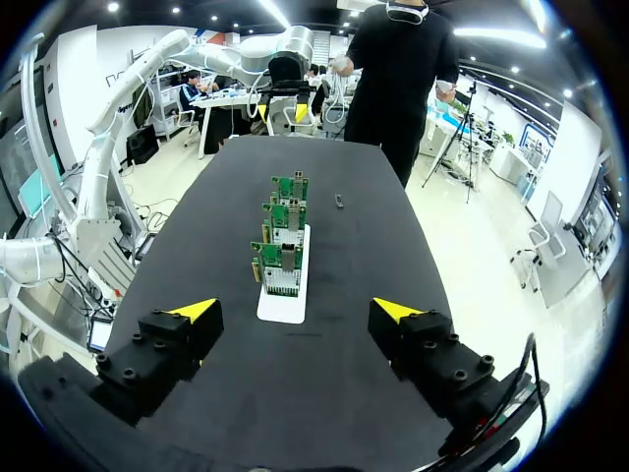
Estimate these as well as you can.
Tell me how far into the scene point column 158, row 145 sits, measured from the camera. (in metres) It's roughly 2.872 metres from the lens.
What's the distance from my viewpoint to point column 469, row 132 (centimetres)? Close to 173.5 centimetres.
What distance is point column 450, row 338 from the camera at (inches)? Around 2.4 inches.
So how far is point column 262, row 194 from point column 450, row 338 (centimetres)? ~54.4 centimetres
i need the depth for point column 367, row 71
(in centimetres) Roughly 75.7 centimetres from the viewpoint.
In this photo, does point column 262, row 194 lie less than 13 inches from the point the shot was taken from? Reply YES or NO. NO
